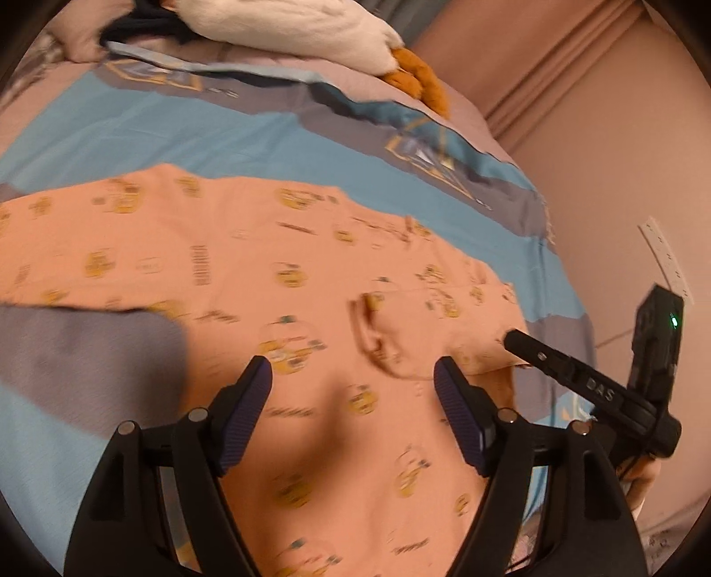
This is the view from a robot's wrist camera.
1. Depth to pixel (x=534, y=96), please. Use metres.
roughly 1.000 meters
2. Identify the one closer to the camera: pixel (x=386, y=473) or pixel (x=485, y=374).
pixel (x=386, y=473)
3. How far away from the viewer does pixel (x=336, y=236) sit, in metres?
roughly 0.271 meters
